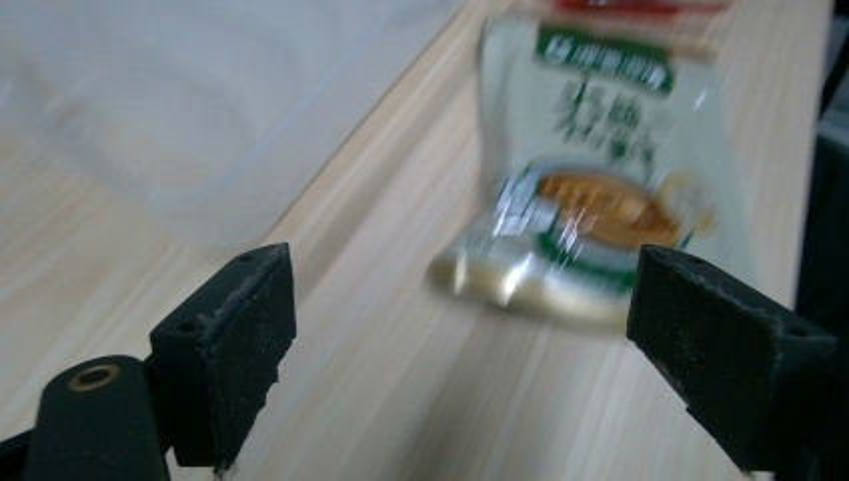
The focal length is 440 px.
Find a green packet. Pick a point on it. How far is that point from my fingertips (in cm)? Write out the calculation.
Where the fingertips would meet: at (461, 269), depth ≈ 11.4 cm
Green packet: at (609, 157), depth ≈ 18.6 cm
Ahead = object depth - fingertip depth = 18.6 - 11.4 = 7.2 cm
Right of the fingertips ≈ 7.0 cm
Down from the fingertips ≈ -4.3 cm
Straight-line distance = √(ahead² + right² + down²) = √(7.2² + 7.0² + (-4.3)²) = 10.9 cm
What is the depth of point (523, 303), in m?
0.159
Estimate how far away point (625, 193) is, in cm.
17.4
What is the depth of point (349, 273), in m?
0.169
